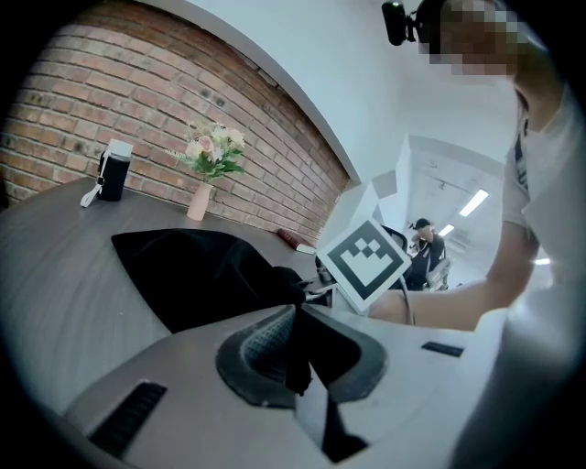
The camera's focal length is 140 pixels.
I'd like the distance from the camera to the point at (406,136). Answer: approx. 35.0 inches
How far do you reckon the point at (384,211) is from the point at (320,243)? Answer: approx. 45.6 inches
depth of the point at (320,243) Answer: approx. 47.5 inches
